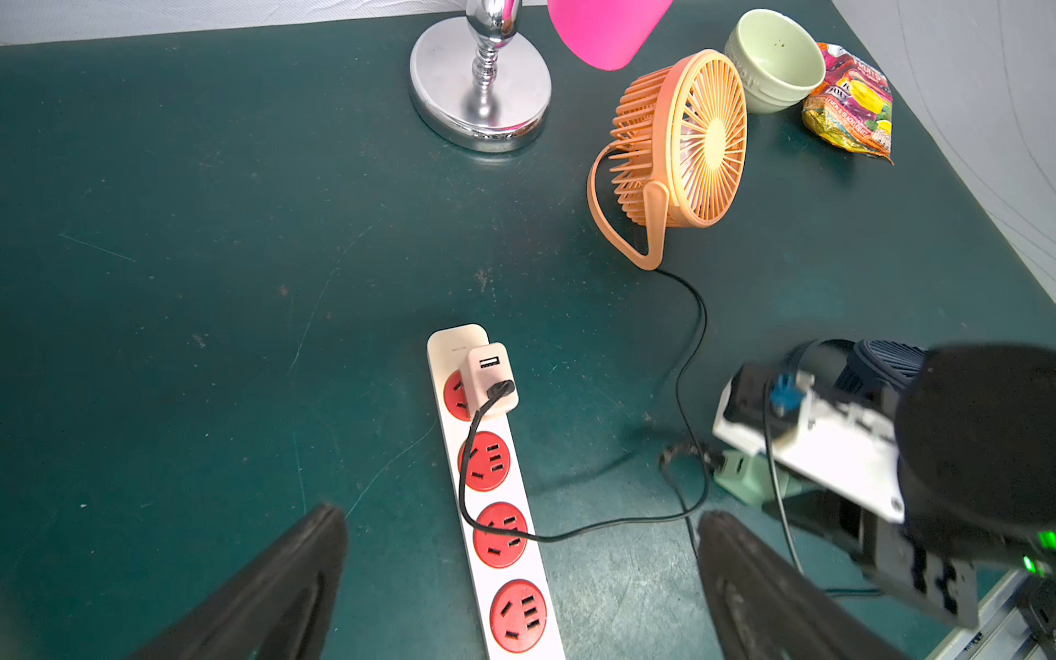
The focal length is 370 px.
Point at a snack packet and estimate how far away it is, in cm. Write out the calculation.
Location: (848, 104)
Edges: (843, 148), (864, 62)
Apparent span = sqrt((864 - 843)^2 + (148 - 62)^2) = 89 px
True span ≈ 10.4 cm
Distance = focal length * true span / apparent span = 370 * 10.4 / 89 = 43.2 cm
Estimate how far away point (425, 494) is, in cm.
26.6
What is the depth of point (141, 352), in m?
0.255
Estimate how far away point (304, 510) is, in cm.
24.8
